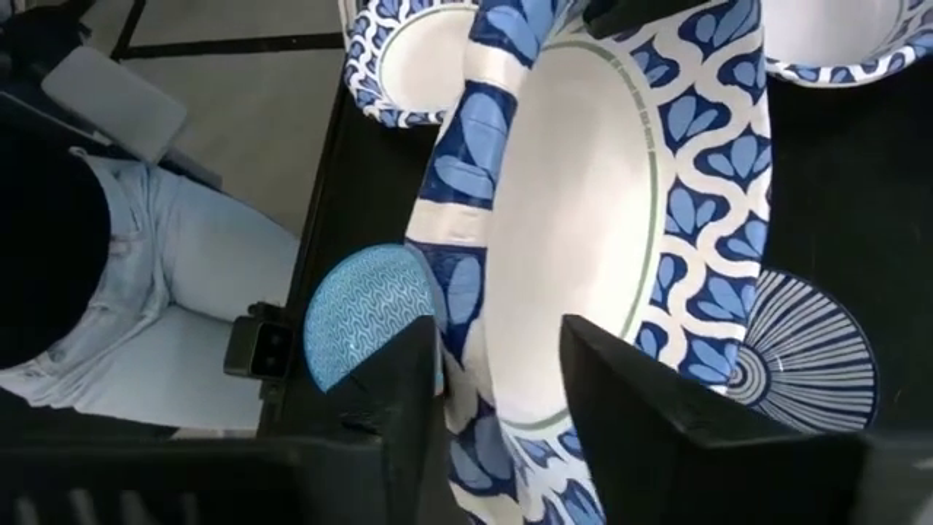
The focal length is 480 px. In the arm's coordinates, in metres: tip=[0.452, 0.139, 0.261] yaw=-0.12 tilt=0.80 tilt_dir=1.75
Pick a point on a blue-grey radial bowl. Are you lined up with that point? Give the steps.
Blue-grey radial bowl: pixel (805, 344)
Spot straight below the gripper: (507, 342)
Error right in the image ~ 0.141 m
Error up in the image ~ 0.040 m
Image right, in the arm's axes = (cos(yaw), sin(yaw)) = (cos(-0.12), sin(-0.12)) = (0.993, -0.120)
Image up, in the arm's axes = (-sin(yaw), cos(yaw)) = (0.120, 0.993)
Move = error right * image right + error up * image up = 0.141 * (0.993, -0.120) + 0.040 * (0.120, 0.993) = (0.145, 0.023) m
Goal = tip + move = (0.452, 0.139) + (0.145, 0.023) = (0.597, 0.162) m
Distance to move = sqrt(0.145**2 + 0.023**2) = 0.147 m
Lined up (within 0.02 m)? 0.147 >= 0.02, so no
